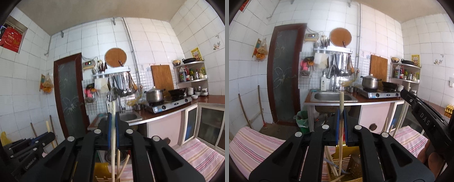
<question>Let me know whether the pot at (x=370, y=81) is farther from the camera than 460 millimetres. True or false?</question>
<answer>true</answer>
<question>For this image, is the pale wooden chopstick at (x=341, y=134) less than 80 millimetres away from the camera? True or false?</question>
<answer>false</answer>
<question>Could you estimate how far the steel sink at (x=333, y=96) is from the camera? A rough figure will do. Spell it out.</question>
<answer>one thousand ninety-one millimetres</answer>
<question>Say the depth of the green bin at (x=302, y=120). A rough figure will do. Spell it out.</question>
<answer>one thousand fifteen millimetres</answer>
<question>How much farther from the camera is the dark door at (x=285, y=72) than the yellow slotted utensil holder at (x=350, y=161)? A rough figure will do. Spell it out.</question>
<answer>one thousand twenty-three millimetres</answer>
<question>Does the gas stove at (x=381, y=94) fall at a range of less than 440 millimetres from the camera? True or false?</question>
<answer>false</answer>
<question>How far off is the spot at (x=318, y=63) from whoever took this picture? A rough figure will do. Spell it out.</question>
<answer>one thousand one hundred twenty-six millimetres</answer>
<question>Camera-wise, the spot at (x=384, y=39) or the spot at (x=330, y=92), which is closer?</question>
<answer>the spot at (x=330, y=92)</answer>
